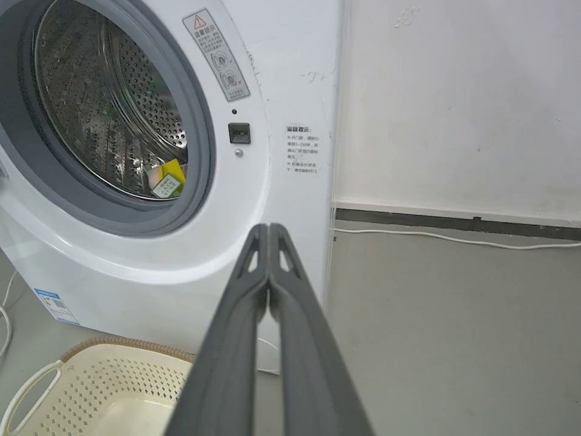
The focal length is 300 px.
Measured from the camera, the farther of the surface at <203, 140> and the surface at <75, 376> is the surface at <75, 376>.
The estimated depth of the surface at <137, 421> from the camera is 50 centimeters.
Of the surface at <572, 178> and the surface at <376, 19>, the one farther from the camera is the surface at <572, 178>.
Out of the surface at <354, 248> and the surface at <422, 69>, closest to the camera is the surface at <422, 69>.
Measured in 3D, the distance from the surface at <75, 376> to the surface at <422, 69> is 93 centimeters.
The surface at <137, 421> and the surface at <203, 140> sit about 52 centimeters from each other.
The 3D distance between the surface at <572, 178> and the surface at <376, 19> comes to 62 centimeters.
